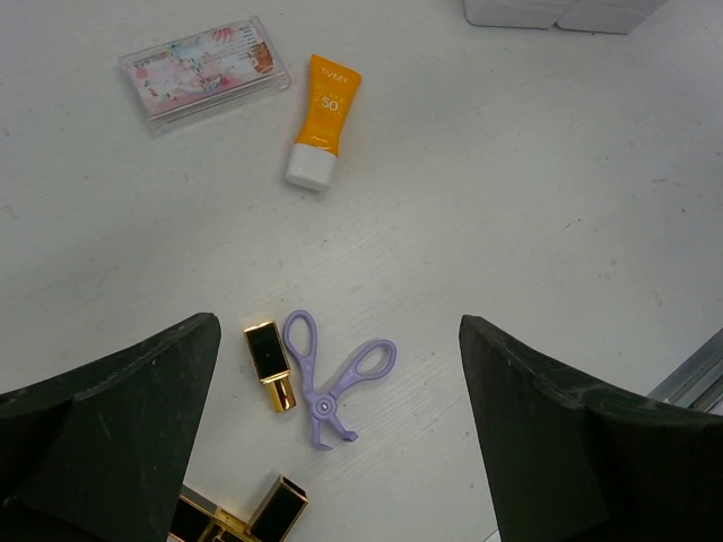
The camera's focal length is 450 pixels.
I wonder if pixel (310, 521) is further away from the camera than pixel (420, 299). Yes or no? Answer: No
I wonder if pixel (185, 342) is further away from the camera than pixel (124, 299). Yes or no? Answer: No
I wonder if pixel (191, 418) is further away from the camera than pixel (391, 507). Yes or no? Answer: No
